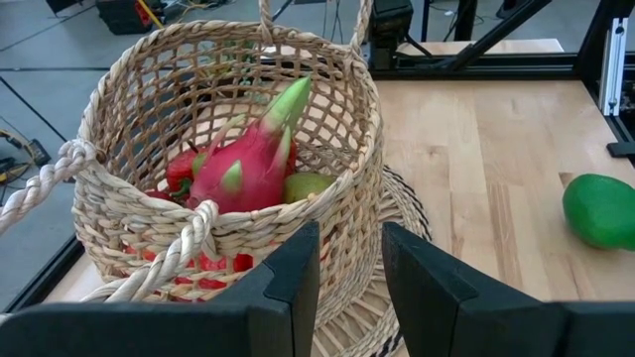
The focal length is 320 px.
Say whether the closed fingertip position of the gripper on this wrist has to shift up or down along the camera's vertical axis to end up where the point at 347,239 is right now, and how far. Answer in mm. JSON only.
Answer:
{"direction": "down", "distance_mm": 26}

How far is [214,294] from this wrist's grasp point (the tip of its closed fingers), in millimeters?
161

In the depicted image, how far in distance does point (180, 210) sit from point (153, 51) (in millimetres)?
216

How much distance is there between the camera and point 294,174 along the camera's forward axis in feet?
1.351

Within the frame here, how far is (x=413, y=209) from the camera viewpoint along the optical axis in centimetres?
41.6

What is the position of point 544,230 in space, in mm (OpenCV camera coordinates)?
(264, 58, 375)

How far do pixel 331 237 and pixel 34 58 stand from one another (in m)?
4.931

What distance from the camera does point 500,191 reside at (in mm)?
424

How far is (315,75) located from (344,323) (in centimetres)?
27.4

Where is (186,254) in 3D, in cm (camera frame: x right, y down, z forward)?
(-5.5, 3.0, 13.1)

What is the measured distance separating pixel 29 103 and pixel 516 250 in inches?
148.19

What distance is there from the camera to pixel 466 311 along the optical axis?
0.179 ft

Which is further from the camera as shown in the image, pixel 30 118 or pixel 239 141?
pixel 30 118

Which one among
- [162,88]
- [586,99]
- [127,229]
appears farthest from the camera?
[586,99]

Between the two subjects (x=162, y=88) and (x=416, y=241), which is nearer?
(x=416, y=241)

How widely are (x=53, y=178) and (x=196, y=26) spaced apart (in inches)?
9.17

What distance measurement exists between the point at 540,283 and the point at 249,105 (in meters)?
0.413

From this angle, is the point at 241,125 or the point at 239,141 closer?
the point at 239,141

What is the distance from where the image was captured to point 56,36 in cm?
411.2

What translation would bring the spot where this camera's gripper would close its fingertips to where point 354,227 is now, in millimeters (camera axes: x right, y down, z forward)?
(17, 16, 139)

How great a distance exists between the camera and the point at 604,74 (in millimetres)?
505

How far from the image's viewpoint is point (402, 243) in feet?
0.280

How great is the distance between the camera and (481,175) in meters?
0.449

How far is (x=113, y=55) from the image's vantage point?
3378 millimetres

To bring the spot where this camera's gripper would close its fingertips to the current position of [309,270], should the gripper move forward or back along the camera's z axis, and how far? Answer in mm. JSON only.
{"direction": "back", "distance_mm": 32}

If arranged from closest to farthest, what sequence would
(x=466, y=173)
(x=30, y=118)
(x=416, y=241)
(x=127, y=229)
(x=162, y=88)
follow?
(x=416, y=241)
(x=127, y=229)
(x=162, y=88)
(x=466, y=173)
(x=30, y=118)

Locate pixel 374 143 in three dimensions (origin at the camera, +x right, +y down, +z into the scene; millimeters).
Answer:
(40, -28, 239)
